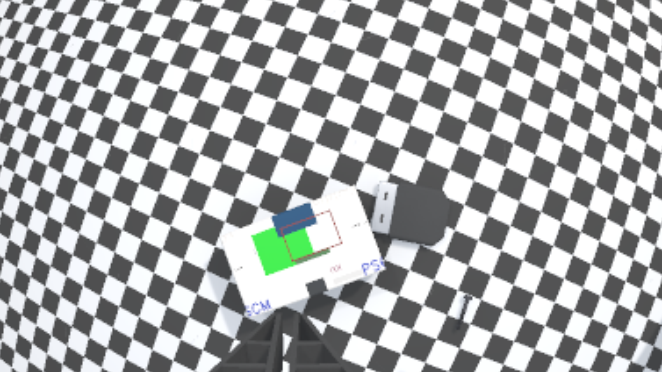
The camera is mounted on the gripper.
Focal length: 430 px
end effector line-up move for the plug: right: 6.9 centimetres; up: 0.2 centimetres
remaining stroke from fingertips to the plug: 12.3 centimetres
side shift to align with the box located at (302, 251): right: 0.2 centimetres
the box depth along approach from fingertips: 9.8 centimetres
